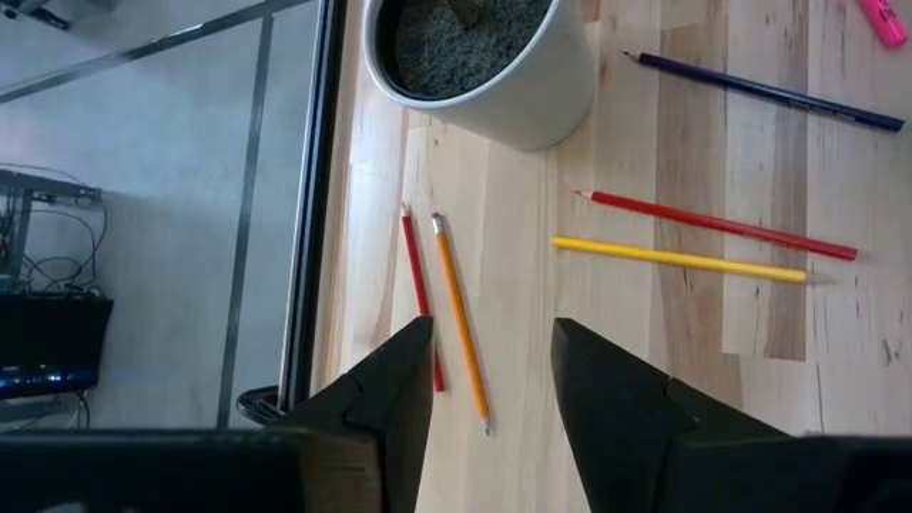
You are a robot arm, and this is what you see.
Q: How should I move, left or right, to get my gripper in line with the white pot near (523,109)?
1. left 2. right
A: 2.
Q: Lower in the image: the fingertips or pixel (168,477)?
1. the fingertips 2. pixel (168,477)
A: 2.
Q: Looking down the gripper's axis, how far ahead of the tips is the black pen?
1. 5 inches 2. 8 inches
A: 2.
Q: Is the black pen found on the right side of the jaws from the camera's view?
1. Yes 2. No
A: 1.
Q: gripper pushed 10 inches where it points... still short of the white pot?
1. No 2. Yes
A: 1.
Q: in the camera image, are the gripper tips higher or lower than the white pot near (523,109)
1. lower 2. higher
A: 1.
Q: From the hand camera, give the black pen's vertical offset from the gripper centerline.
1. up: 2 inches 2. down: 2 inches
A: 1.
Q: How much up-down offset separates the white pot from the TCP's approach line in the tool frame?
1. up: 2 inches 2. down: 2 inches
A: 1.
